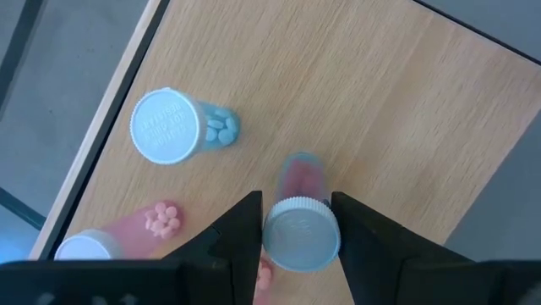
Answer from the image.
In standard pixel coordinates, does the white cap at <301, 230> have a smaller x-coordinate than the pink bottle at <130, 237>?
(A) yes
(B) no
(B)
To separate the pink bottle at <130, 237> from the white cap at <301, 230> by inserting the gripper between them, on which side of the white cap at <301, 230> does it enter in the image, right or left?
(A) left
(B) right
(A)
